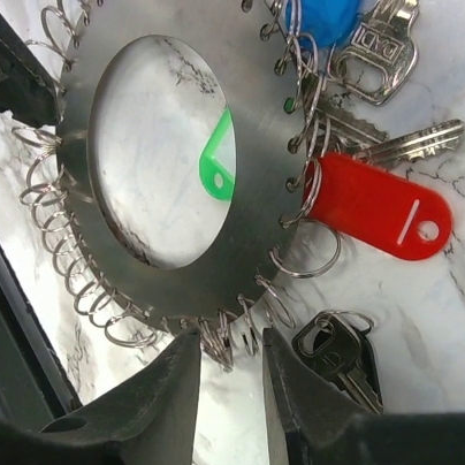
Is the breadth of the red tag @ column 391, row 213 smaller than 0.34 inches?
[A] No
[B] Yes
A
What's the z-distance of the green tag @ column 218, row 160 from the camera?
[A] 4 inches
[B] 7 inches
B
